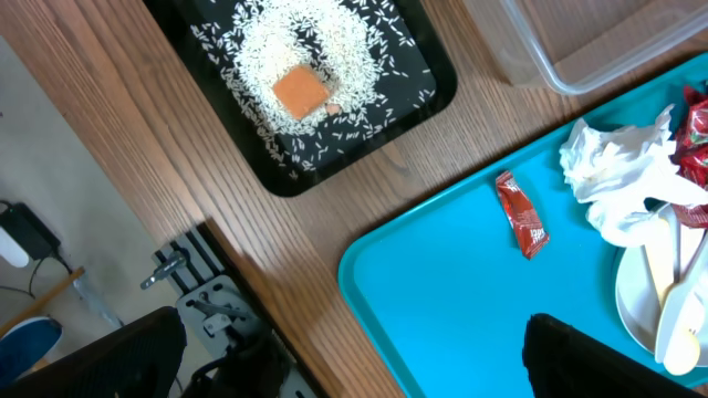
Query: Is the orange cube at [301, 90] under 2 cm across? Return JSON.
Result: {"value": false}
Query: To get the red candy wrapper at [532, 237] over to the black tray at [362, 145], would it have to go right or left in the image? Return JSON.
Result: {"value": "left"}
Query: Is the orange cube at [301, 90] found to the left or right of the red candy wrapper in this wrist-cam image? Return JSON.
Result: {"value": "left"}
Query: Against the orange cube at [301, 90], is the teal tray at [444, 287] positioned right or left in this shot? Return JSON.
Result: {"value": "right"}
